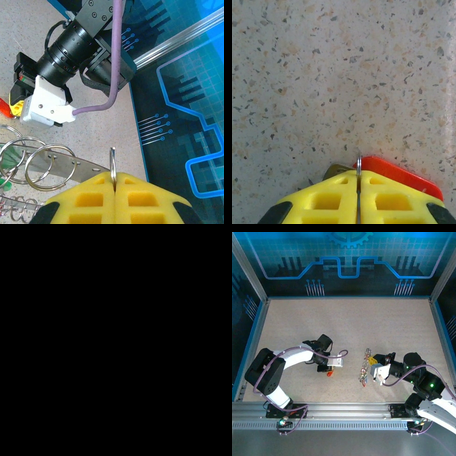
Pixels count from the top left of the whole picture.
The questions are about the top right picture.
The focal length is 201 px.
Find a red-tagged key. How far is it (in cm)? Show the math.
Location: (397, 174)
Opposite edges: (361, 159), (441, 191)
Apparent size = sqrt((441 - 361)^2 + (191 - 159)^2) = 86 px
True size: about 4.3 cm
Depth = focal length * true size / apparent size = 201 * 4.3 / 86 = 10.0 cm
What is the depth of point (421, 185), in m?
0.098
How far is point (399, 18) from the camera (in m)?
0.093
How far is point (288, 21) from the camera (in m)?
0.093
